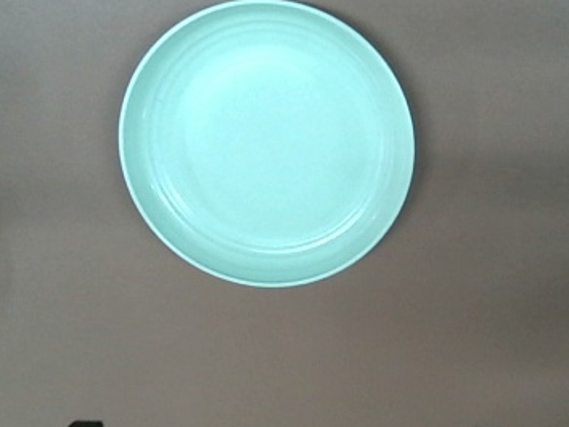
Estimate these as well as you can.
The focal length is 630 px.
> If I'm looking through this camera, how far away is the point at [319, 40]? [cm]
The point at [319, 40] sits about 41 cm away.
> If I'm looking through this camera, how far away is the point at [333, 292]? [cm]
The point at [333, 292] sits about 48 cm away.
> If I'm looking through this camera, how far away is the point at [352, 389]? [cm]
The point at [352, 389] sits about 51 cm away.
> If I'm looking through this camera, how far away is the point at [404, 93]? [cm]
The point at [404, 93] sits about 42 cm away.
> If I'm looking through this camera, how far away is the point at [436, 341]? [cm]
The point at [436, 341] sits about 49 cm away.
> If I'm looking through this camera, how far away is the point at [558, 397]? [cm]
The point at [558, 397] sits about 50 cm away.
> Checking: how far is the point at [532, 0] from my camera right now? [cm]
39 cm or so.
